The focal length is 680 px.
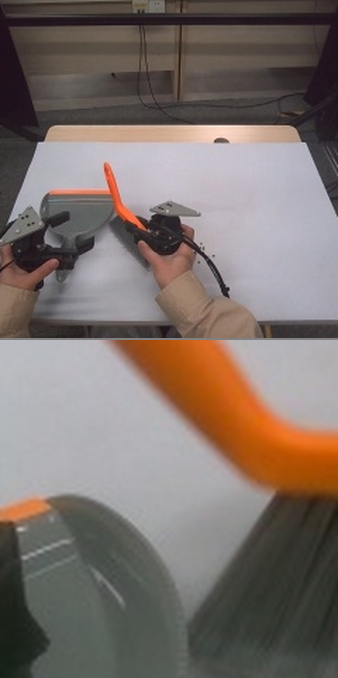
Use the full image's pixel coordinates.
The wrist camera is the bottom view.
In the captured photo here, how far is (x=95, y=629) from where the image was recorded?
0.744ft

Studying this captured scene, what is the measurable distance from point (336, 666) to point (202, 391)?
3.78 inches

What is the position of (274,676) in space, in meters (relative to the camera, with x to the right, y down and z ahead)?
(0.034, 0.053, 0.214)

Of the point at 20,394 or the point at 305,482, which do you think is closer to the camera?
the point at 305,482

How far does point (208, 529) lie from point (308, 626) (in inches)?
2.77

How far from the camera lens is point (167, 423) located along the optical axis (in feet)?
1.105

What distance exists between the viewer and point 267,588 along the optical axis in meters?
0.228

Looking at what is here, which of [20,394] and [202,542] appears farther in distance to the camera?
[20,394]

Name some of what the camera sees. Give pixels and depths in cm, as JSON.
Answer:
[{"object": "pan", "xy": [101, 648], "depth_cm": 22.1}]

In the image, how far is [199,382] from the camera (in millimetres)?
181

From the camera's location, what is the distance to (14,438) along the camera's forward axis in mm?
321

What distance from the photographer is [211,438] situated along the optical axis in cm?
18.9

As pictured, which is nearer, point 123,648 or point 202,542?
point 123,648

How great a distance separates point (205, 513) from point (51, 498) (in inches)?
2.40

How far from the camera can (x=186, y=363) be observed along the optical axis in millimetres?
180

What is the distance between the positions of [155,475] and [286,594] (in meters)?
0.099

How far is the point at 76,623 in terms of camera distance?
22.8 cm

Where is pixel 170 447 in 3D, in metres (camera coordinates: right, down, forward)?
(0.002, -0.029, 0.320)
